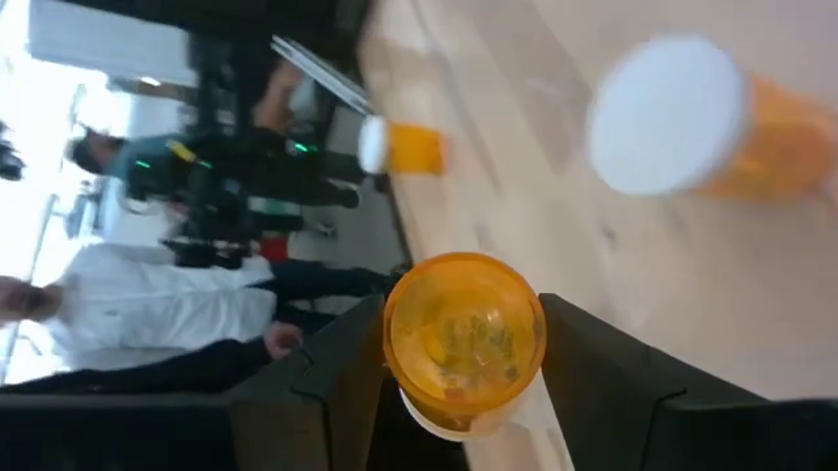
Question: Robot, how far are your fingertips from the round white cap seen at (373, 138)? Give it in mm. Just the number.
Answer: 252

